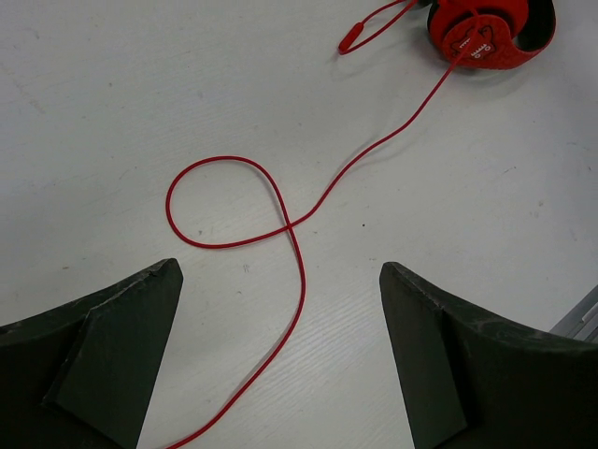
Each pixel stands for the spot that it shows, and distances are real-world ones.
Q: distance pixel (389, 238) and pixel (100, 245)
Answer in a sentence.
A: The direct distance between pixel (389, 238) and pixel (100, 245) works out to 23.5 centimetres.
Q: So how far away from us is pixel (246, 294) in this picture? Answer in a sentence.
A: The camera is separated from pixel (246, 294) by 28.4 centimetres.
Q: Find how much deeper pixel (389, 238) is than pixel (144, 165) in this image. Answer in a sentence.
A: The depth of pixel (389, 238) exceeds that of pixel (144, 165) by 4.8 centimetres.
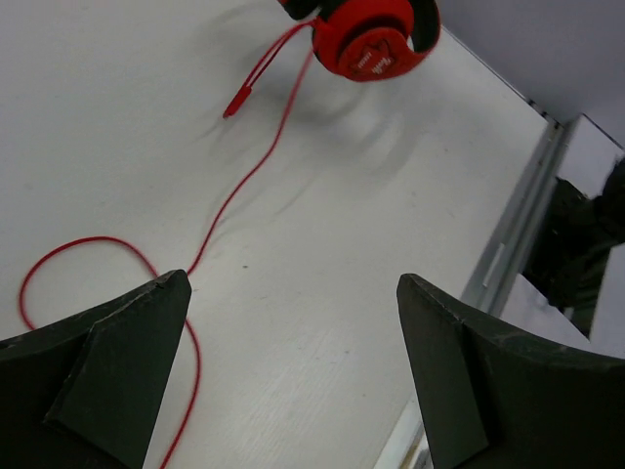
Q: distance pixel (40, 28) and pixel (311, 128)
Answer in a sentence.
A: The direct distance between pixel (40, 28) and pixel (311, 128) works out to 27.5 centimetres.
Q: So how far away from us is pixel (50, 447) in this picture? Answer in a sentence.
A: The camera is separated from pixel (50, 447) by 7.4 centimetres.
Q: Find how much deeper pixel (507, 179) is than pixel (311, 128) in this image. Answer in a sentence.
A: The depth of pixel (507, 179) exceeds that of pixel (311, 128) by 9.0 centimetres.
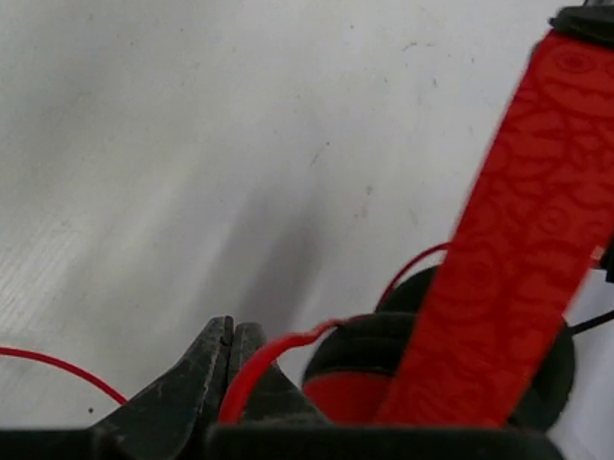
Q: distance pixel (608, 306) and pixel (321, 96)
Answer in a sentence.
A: The direct distance between pixel (608, 306) and pixel (321, 96) works out to 50.5 centimetres.
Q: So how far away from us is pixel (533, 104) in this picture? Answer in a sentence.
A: The camera is separated from pixel (533, 104) by 15.1 centimetres.
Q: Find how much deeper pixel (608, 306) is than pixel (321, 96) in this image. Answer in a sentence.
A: The depth of pixel (608, 306) exceeds that of pixel (321, 96) by 33.8 centimetres.
